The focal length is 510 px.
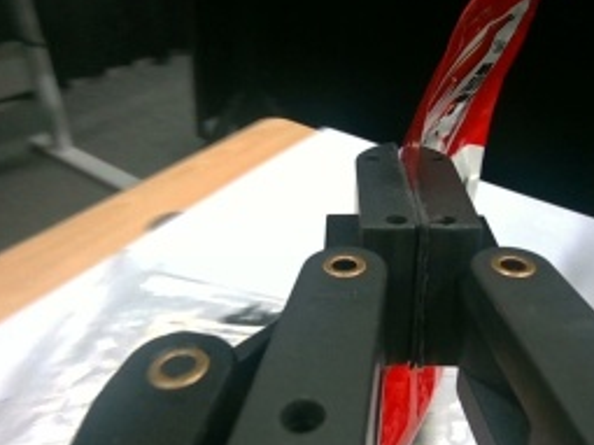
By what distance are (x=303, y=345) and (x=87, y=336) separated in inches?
13.23

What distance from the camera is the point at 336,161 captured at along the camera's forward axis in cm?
56.0

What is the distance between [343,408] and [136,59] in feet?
8.904

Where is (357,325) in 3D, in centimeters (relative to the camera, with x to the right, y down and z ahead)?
(0.8, 1.3, 6.5)

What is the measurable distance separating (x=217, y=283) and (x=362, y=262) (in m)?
0.334

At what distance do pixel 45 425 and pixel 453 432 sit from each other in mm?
235

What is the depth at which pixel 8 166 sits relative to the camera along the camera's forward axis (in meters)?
1.847

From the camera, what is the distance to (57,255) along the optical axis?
0.457m

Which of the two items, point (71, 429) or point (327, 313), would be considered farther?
point (71, 429)

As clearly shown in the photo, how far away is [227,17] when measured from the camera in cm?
141.3

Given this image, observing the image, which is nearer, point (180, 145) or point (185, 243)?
point (185, 243)

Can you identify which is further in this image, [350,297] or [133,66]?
[133,66]

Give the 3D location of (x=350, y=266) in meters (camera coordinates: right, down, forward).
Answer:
(0.009, 0.007, 0.080)

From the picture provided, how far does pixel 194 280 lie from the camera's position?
0.405m

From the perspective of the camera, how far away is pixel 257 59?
1496 millimetres

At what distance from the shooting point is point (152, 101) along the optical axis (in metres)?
2.289

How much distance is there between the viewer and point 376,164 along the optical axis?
0.374ft
